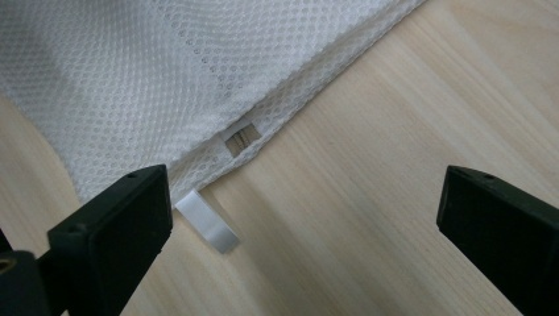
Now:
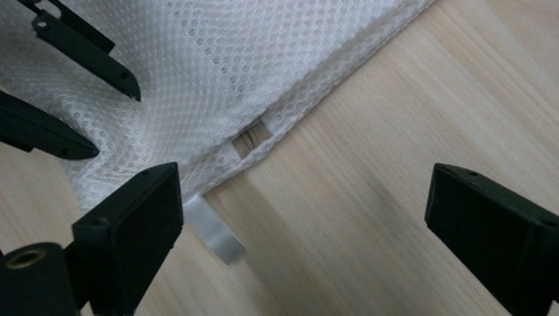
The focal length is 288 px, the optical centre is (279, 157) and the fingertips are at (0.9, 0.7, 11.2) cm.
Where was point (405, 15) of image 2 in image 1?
[379, 27]
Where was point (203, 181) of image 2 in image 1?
[198, 178]
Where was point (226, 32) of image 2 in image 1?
[214, 34]
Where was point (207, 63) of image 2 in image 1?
[196, 62]
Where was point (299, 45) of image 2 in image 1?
[284, 48]
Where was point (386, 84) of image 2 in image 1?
[367, 89]
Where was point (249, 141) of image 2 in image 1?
[240, 142]
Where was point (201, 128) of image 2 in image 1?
[190, 124]
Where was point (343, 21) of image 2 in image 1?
[323, 28]
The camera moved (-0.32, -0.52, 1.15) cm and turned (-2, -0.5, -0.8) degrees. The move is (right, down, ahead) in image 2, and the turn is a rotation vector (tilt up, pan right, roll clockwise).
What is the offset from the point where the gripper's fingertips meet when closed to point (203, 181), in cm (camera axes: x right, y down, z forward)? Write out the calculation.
In image 1: (198, 178)
Lens distortion: small
With the camera's turn undone = (198, 178) rotated by (2, 0.5, 0.8) degrees = (201, 167)
Parallax in y = 167 - 181 = -14 px
Pixels from centre = 167 - 157 = 10 px
Depth = (focal length · move down - pixels from centre · move ahead) / parallax = (288 · (-0.52) - 10 · 1.15) / (-14) = (-149.76 - 11.5) / (-14) = -161.26 / (-14) = 11.5 cm
Right of the camera = (x - centre x) · depth / focal length = (203 - 279) · 11.5 / 288 = -3.0 cm
Down from the camera = (y - centre y) · depth / focal length = (181 - 157) · 11.5 / 288 = 1.0 cm
From the fingertips = (right, down, depth) - fingertips = (-3.0, 1.0, 11.5) - (0.9, 0.7, 11.2) = (-3.9, 0.3, 0.3) cm
Between the fingers? maybe
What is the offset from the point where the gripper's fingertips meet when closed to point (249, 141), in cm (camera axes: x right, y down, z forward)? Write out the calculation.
In image 1: (240, 142)
Lens distortion: small
With the camera's turn undone = (240, 142) rotated by (2, 0.5, 0.8) degrees = (243, 131)
Parallax in y = 131 - 141 = -10 px
Pixels from centre = 131 - 157 = -26 px
Depth = (focal length · move down - pixels from centre · move ahead) / parallax = (288 · (-0.52) - (-26) · 1.15) / (-10) = (-149.76 - (-29.9)) / (-10) = -119.86 / (-10) = 12.0 cm
Right of the camera = (x - centre x) · depth / focal length = (249 - 279) · 12.0 / 288 = -1.2 cm
Down from the camera = (y - centre y) · depth / focal length = (141 - 157) · 12.0 / 288 = -0.7 cm
From the fingertips = (right, down, depth) - fingertips = (-1.2, -0.7, 12.0) - (0.9, 0.7, 11.2) = (-2.1, -1.4, 0.8) cm
Between the fingers? maybe
